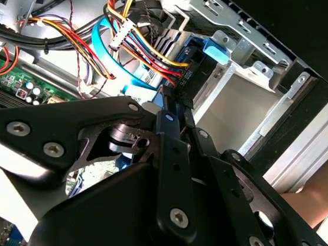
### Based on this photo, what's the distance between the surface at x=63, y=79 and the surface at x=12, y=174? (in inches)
9.9 inches

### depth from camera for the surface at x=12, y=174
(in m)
0.066 metres

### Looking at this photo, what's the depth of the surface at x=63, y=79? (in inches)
11.5 inches

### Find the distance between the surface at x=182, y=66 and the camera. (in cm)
15.6 centimetres

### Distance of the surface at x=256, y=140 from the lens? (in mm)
172 millimetres

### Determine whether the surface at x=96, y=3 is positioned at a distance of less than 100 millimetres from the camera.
No

